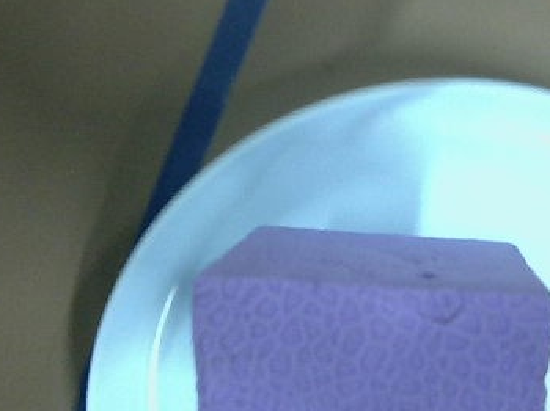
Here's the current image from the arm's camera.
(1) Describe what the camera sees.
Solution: A purple block with a cracked, pebbly pattern on its side is seen close up in front of a pale blue plate. The plate rests on a dull grey-brown surface, and a dark blue strip runs across that surface and under the plate.
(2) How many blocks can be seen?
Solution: There is one block.
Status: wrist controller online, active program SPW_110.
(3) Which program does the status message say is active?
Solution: The active program is SPW_110.
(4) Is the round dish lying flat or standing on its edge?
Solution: Lying flat
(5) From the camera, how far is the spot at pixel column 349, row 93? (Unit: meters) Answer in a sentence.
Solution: Along the camera's viewing axis, the spot at pixel column 349, row 93 is 0.198 m out.
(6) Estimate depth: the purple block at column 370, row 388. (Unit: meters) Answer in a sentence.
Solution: Seen from the camera, the purple block at column 370, row 388 lies at a depth of 0.123 m.
